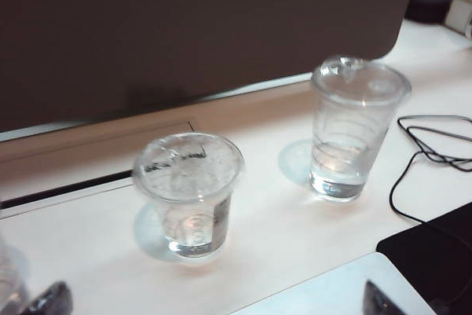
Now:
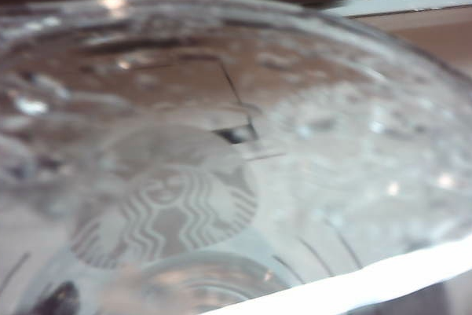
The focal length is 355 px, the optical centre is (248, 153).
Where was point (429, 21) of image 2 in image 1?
[301, 88]
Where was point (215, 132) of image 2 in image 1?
[189, 154]
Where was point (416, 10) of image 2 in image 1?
[297, 81]
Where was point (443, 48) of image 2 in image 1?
[303, 104]
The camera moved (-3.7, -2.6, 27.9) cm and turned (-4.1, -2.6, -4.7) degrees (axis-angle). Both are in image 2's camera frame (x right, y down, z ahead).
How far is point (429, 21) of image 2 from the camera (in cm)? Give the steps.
Match in image 1: (301, 88)
Lens distortion: small
With the camera's turn undone = (301, 88) rotated by (4.1, 2.6, 4.7) degrees = (325, 66)
Parallax in x = 325 − 429 = -104 px
Pixels from centre = 325 − 248 = 77 px
Depth = (focal length × move right − pixels from centre × move ahead) ÷ parallax = (355 × (-3.7) − 77 × 27.9) ÷ (-104) = (-1313.5 − 2148.3) ÷ (-104) = -3461.8 ÷ (-104) = 33.3 cm
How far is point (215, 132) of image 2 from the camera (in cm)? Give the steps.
Match in image 1: (189, 154)
Lens distortion: small
With the camera's turn undone = (189, 154) rotated by (4.1, 2.6, 4.7) degrees = (206, 124)
Parallax in x = 206 − 215 = -9 px, too small to triangulate
Depth by eye ≈ 20.9 cm
